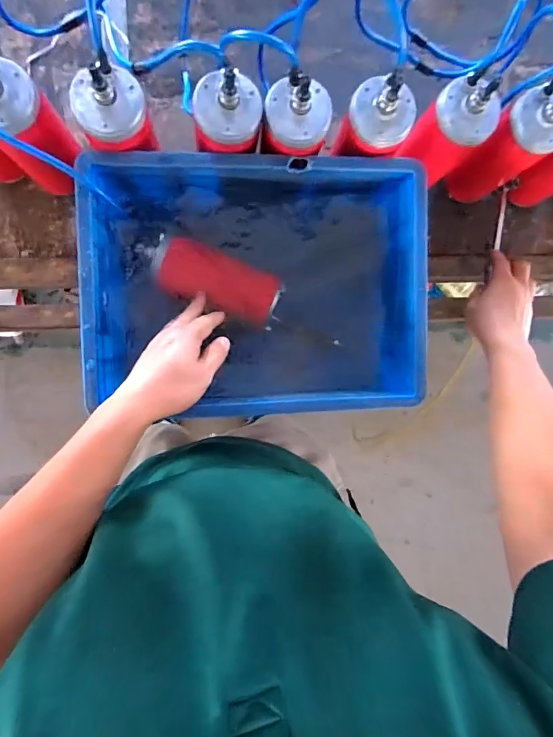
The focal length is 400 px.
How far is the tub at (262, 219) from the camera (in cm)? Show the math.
Opposite edges: (79, 283), (427, 283)
True span ≈ 44.7 cm
Apparent span = 427 - 79 = 348 px
Distance = focal length × true span / apparent span = 400 × 44.7 / 348 = 51.4 cm
